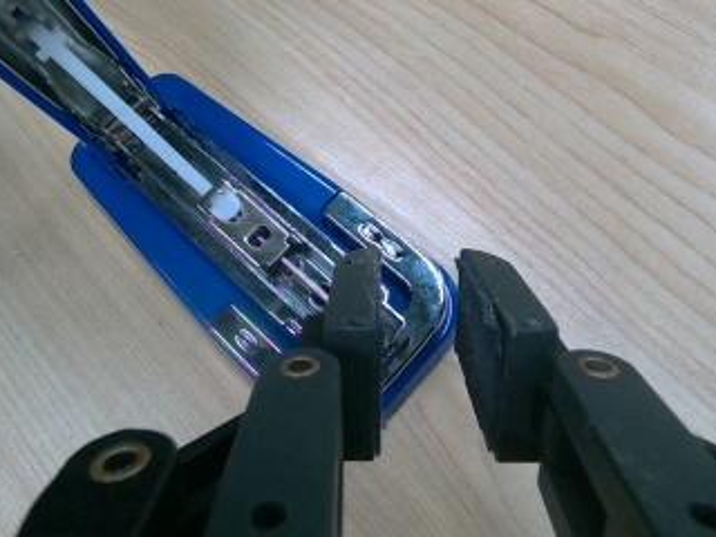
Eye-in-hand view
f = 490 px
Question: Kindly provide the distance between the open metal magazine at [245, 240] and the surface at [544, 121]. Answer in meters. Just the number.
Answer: 0.104

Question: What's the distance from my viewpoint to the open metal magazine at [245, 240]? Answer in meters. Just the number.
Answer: 0.138

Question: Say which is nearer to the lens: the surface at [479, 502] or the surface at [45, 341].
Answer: surface at [479, 502]

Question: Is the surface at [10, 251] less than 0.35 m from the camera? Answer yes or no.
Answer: Yes

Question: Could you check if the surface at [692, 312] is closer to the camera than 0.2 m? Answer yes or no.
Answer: Yes

